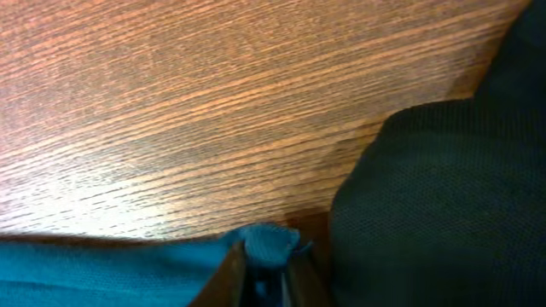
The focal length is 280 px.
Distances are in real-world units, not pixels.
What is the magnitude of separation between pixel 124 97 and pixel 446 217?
0.405 ft

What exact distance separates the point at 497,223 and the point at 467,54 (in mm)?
68

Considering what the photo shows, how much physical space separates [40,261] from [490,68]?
0.182 metres

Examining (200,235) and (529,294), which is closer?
(529,294)

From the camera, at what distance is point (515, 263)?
0.064 m

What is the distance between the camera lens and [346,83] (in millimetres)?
107

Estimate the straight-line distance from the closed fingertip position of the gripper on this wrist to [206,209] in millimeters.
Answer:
31

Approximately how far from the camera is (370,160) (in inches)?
3.15

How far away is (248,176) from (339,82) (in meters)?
0.051

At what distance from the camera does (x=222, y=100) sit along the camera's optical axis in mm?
112

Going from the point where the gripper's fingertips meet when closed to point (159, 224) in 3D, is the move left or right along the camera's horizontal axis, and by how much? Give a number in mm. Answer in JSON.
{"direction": "left", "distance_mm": 44}

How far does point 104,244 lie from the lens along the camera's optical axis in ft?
0.373

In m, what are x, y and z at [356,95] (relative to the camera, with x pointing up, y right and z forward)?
(0.022, 0.033, 0.106)

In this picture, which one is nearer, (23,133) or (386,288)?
(386,288)

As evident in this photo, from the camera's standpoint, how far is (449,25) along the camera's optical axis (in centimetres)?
10.4

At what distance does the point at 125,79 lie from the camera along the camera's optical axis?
11.8cm

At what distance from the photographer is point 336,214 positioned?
3.07 inches

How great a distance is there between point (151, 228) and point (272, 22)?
0.097 m

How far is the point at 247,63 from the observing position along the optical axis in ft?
0.369

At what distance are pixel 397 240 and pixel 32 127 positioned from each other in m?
0.151

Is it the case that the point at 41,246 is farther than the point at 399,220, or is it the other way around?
the point at 41,246

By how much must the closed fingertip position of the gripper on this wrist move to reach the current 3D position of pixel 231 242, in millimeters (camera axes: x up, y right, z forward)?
(1, -14, 10)

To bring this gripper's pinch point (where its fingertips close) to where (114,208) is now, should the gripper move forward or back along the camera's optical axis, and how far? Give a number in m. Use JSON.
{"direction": "forward", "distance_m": 0.019}

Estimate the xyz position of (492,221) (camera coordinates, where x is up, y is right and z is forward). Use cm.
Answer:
(-1.6, 5.3, 6.6)

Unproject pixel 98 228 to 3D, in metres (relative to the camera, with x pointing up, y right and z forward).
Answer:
(-0.031, -0.071, 0.114)
